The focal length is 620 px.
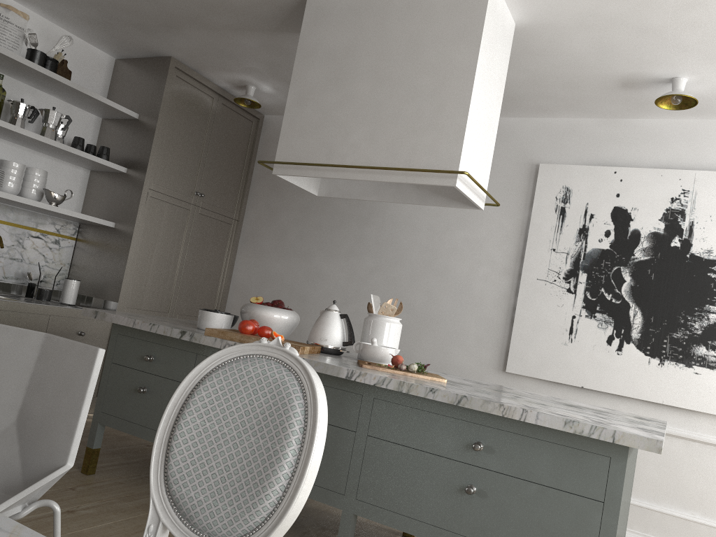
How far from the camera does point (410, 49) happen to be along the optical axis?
8.69ft

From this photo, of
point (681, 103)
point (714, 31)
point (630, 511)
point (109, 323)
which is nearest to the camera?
point (714, 31)

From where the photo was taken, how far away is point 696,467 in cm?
329

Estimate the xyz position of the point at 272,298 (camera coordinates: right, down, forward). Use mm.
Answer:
(-649, 230, 4696)

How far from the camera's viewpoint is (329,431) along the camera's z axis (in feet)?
7.33

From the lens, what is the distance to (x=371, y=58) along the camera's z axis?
2732mm

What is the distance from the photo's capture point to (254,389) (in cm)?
117

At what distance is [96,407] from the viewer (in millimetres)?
2775

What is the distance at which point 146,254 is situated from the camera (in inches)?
163

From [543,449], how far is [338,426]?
0.71 m

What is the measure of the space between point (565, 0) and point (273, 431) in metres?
2.31

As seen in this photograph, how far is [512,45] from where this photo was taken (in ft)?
10.1

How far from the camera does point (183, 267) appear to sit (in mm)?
4452

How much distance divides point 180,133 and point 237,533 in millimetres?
3637

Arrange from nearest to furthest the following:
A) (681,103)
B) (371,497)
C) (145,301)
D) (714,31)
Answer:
1. (371,497)
2. (714,31)
3. (681,103)
4. (145,301)

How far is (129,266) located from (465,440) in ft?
9.05

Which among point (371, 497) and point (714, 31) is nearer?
point (371, 497)

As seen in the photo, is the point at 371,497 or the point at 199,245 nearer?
the point at 371,497

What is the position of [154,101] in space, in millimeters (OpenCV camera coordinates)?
(-1340, -1105, 4092)

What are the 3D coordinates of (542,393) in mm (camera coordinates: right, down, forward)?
(1105, 746, 3705)

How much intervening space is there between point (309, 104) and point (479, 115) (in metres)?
0.78

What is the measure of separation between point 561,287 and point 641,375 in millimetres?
658

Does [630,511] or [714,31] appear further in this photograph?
[630,511]
